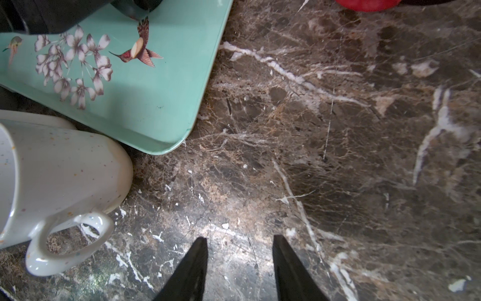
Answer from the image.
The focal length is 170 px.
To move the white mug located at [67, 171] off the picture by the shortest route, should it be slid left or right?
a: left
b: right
a

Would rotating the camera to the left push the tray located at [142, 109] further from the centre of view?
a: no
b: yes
a

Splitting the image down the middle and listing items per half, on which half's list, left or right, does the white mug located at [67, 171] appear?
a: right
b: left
b

